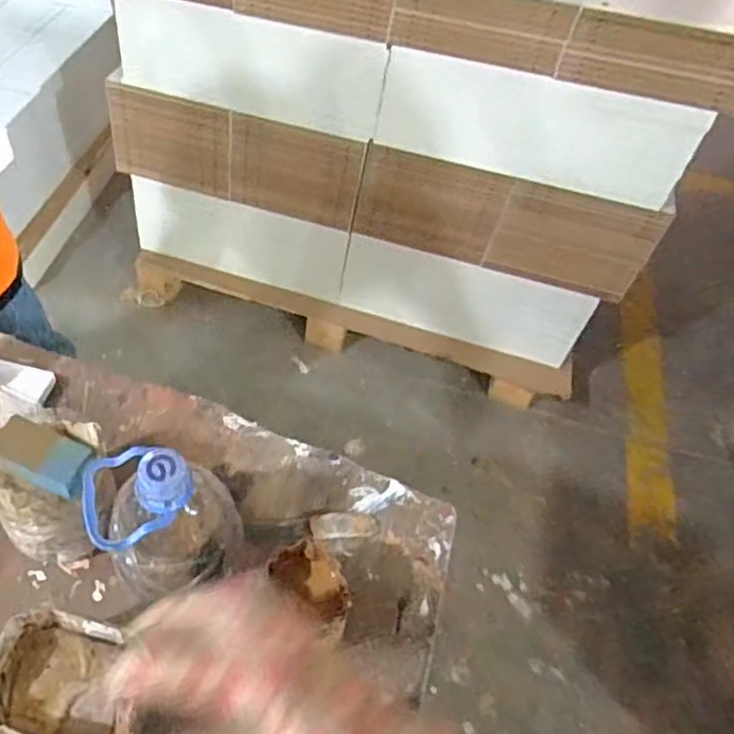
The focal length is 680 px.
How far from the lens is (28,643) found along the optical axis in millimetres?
446

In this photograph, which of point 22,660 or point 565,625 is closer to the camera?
point 22,660

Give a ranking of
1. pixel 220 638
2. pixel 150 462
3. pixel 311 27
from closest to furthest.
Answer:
1. pixel 220 638
2. pixel 150 462
3. pixel 311 27

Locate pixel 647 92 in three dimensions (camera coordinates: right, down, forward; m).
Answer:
(0.471, -0.466, 1.182)

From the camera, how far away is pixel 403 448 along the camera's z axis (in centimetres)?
166.3

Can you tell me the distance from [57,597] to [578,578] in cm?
132.9

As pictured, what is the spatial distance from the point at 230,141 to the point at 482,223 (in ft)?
1.92

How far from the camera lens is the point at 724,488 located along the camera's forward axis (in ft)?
5.85

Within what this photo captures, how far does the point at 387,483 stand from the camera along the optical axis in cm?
60.2

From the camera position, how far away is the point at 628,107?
1.20m

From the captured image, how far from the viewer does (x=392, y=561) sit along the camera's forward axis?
560 mm

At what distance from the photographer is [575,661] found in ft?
4.85

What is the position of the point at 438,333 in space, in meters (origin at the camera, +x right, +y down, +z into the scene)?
(0.175, -0.087, 1.733)

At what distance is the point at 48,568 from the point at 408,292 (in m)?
1.27

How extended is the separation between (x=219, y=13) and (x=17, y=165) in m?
0.79

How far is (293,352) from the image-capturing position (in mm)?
1760

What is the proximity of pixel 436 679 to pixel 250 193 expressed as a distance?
43.62 inches

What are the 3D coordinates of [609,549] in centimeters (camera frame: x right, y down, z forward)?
(54.3, 41.2, 163.8)

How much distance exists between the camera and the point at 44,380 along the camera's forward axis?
1.981ft

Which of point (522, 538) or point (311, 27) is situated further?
point (522, 538)

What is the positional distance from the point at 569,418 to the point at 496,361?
215 mm

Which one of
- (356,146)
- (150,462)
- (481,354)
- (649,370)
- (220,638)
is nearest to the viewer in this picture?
(220,638)

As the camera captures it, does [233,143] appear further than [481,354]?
No
